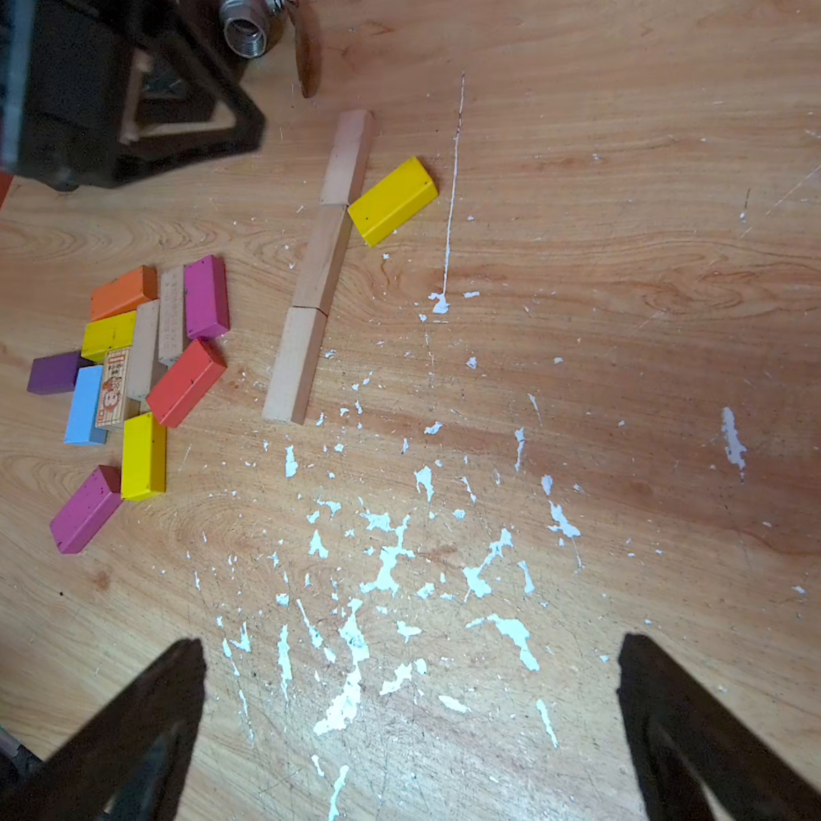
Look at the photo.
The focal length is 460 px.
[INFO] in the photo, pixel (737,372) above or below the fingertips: above
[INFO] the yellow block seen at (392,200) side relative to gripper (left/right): left
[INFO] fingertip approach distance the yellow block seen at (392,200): 11.1 in
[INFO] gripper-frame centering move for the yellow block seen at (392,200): left by 0.7 in, then up by 2.4 in
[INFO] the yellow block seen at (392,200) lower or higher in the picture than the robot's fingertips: higher
